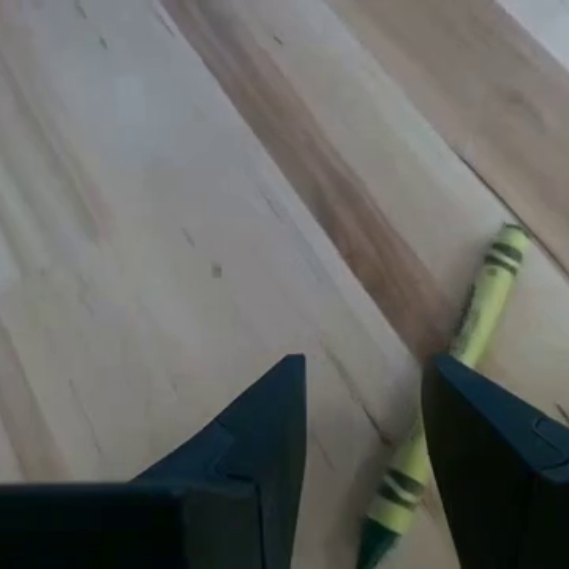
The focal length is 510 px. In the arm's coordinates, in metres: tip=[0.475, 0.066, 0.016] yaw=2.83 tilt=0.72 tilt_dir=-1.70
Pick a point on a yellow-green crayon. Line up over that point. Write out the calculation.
Yellow-green crayon: at (406, 476)
Going straight down, the gripper lands at: (367, 385)
Offset right in the picture ~ 0.008 m
Offset up in the picture ~ -0.022 m
Picture right, in the arm's axes = (cos(yaw), sin(yaw)) = (cos(2.83), sin(2.83)) = (-0.952, 0.307)
Picture up, in the arm's axes = (-sin(yaw), cos(yaw)) = (-0.307, -0.952)
Move = offset right * picture right + offset up * picture up = 0.008 * (-0.952, 0.307) + (-0.022) * (-0.307, -0.952) = (-0.001, 0.023) m
Goal = tip + move = (0.475, 0.066) + (-0.001, 0.023) = (0.474, 0.089) m
Length of the move = sqrt((-0.001)**2 + 0.023**2) = 0.023 m
Lined up to begin with (within 0.02 m)? 0.023 >= 0.02, so no
